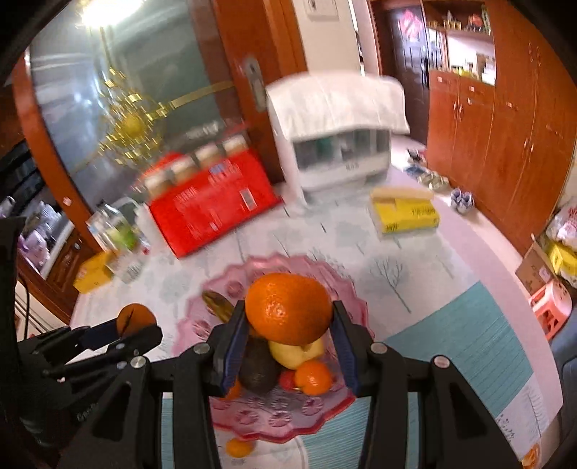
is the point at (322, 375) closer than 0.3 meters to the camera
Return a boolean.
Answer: True
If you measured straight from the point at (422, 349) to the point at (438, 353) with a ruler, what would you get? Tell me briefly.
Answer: Somewhere around 0.030 meters.
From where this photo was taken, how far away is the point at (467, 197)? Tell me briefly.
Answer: About 1.316 meters.
